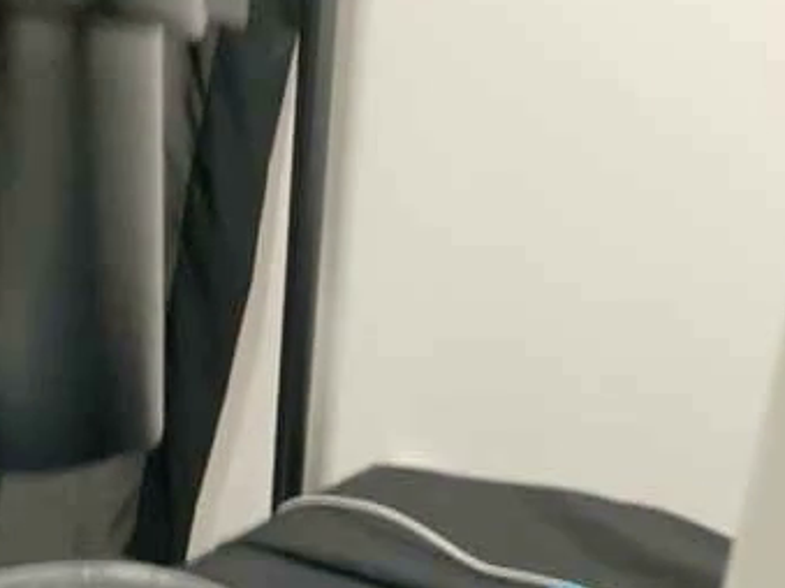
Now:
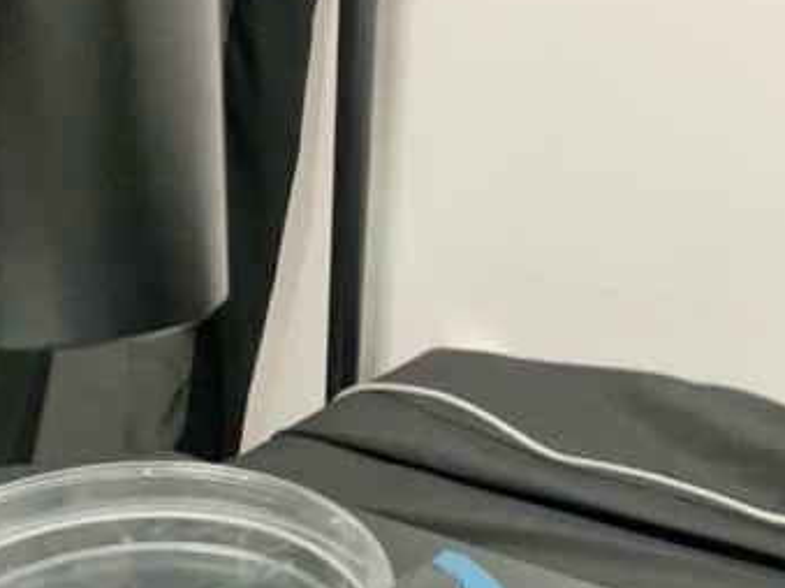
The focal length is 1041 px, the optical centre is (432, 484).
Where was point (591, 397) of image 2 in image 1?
[520, 512]
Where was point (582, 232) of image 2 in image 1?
[513, 360]
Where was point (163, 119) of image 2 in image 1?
[117, 308]
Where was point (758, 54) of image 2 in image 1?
[668, 208]
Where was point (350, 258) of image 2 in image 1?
[297, 378]
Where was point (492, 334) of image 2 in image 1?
[429, 452]
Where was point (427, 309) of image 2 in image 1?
[372, 423]
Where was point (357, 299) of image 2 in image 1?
[303, 417]
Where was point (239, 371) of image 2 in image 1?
[188, 482]
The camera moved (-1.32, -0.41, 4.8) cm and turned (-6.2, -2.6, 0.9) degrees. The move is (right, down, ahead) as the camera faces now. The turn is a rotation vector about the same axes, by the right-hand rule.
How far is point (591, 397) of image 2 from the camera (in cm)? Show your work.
In image 1: (520, 512)
Lens distortion: small
With the camera's turn undone = (520, 512) rotated by (6.2, 2.6, -0.9) degrees = (568, 397)
Shift in x = 568 - 591 = -23 px
Pixels from centre = 568 - 432 = 136 px
Depth = (focal length * move right - pixels from centre * move ahead) / shift = (1041 * (-1.32) - 136 * 4.8) / (-23) = (-1374.12 - 652.8) / (-23) = -2026.92 / (-23) = 88.1 cm
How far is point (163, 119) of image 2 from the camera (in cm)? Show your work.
In image 1: (117, 308)
Lens distortion: small
With the camera's turn undone = (117, 308) rotated by (6.2, 2.6, -0.9) degrees = (157, 197)
Shift in y = 197 - 119 = 78 px
Pixels from centre = 197 - 484 = -287 px
Depth = (focal length * move down - pixels from centre * move ahead) / shift = (1041 * (-0.41) - (-287) * 4.8) / 78 = (-426.81 - (-1377.6)) / 78 = 950.79 / 78 = 12.2 cm
